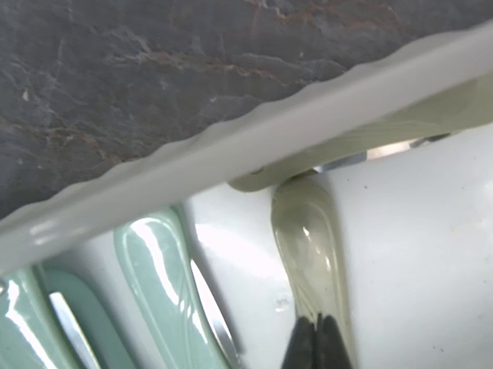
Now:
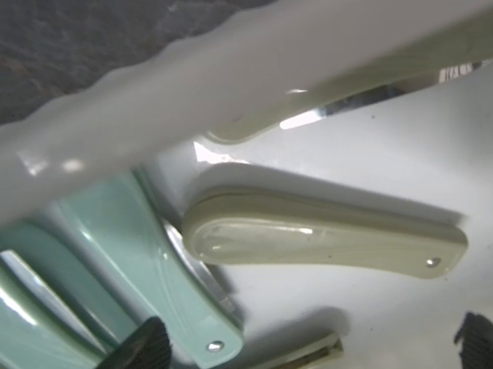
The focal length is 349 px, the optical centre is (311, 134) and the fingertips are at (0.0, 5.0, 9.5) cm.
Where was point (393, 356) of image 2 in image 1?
out of view
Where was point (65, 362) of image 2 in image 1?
out of view
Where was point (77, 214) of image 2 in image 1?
[119, 260]
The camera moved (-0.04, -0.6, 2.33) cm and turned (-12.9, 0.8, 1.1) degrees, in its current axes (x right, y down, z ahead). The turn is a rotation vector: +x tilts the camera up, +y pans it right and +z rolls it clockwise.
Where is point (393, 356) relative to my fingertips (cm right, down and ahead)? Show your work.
In image 1: out of view, so can't triangulate
Estimated depth ≈ 14.8 cm
Right of the camera ≈ 3.5 cm
Down from the camera ≈ 8.9 cm
From the fingertips = (right, down, depth) - fingertips = (3.5, 8.9, 14.8) - (0.0, 5.0, 9.5) = (3.5, 3.9, 5.3) cm
Between the fingers? no
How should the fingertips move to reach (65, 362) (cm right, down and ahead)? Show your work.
In image 1: out of view, so can't triangulate
Estimated depth ≈ 10.7 cm
Right of the camera ≈ -7.6 cm
Down from the camera ≈ 6.6 cm
From the fingertips = (right, down, depth) - fingertips = (-7.6, 6.6, 10.7) - (0.0, 5.0, 9.5) = (-7.6, 1.6, 1.2) cm
Between the fingers? no
